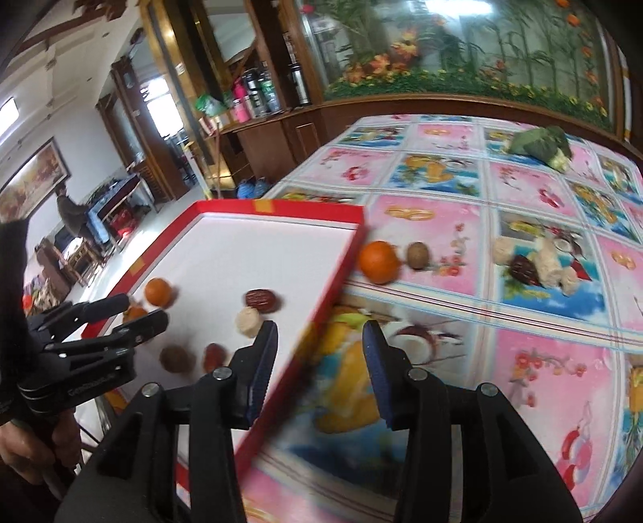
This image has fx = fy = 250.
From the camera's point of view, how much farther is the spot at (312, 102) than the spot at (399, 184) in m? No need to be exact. 0.95 metres
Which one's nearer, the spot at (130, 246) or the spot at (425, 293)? The spot at (425, 293)
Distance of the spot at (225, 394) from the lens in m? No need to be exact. 0.07 metres
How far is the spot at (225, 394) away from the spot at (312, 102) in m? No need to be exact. 1.54 metres
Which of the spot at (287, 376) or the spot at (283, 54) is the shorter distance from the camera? The spot at (287, 376)
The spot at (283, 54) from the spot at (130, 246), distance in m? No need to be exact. 2.83 metres
